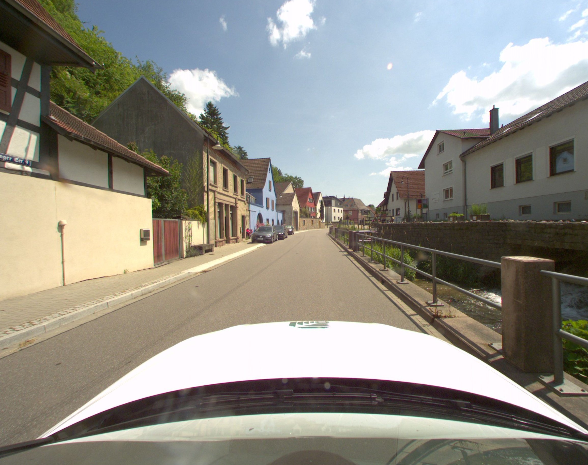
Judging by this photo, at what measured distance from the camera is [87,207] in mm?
6910

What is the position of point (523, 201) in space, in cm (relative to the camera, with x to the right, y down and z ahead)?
(1557, -207, 1596)

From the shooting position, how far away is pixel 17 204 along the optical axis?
5.28 meters

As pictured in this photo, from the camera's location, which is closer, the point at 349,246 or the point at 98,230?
the point at 98,230

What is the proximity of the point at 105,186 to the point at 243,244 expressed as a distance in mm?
12805

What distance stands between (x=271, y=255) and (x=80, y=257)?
7983mm

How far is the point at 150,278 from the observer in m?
7.39

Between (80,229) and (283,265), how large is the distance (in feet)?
20.6

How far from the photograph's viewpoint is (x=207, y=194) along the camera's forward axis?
630 inches

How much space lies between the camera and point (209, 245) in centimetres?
1430

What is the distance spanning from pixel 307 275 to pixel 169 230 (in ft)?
24.0

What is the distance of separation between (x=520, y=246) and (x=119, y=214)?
1301cm

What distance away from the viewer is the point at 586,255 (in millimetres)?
7432

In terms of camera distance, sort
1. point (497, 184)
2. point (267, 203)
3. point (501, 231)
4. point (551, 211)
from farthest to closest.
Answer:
1. point (267, 203)
2. point (497, 184)
3. point (551, 211)
4. point (501, 231)

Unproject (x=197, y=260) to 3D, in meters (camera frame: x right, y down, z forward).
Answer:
(-4.43, 1.24, 11.60)

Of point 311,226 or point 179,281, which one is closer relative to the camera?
point 179,281

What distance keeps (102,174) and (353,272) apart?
8440mm

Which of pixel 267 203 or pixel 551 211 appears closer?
pixel 551 211

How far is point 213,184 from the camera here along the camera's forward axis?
57.4 ft

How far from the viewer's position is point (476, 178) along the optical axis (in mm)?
20771

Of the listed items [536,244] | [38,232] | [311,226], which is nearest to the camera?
[38,232]

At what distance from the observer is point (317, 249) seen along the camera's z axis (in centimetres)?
1608

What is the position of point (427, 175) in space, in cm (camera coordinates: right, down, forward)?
(1666, -694, 2970)
